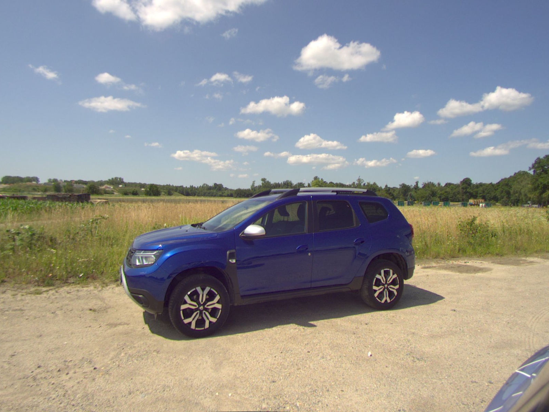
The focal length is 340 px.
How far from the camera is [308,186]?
4.76m

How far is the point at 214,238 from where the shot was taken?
13.0 ft

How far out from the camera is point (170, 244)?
12.2 feet

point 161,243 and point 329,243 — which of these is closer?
point 161,243

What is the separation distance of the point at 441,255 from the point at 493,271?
1.80 metres

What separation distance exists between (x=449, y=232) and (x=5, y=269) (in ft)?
38.3

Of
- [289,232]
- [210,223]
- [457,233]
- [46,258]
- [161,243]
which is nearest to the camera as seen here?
[161,243]

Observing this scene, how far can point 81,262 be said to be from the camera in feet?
21.0

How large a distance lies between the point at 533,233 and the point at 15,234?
16.0 m

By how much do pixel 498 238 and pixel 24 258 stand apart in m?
13.5

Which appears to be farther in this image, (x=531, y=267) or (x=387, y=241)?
(x=531, y=267)

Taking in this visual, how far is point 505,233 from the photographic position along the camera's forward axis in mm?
12903

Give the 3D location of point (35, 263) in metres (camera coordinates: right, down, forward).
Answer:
(-4.73, 1.10, 6.45)

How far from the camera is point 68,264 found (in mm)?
6175

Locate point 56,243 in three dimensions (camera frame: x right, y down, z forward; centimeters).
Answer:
(-488, 80, 735)

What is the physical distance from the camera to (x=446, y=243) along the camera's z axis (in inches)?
423

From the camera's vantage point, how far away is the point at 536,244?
12.0 m

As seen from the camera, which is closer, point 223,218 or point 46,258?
point 223,218

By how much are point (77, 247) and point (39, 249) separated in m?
1.01

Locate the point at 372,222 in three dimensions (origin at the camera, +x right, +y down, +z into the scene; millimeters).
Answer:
(1382, 230, 4934)

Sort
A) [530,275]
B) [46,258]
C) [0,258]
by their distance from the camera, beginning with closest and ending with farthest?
[0,258] < [46,258] < [530,275]

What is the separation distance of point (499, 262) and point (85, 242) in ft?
34.3

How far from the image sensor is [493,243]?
436 inches
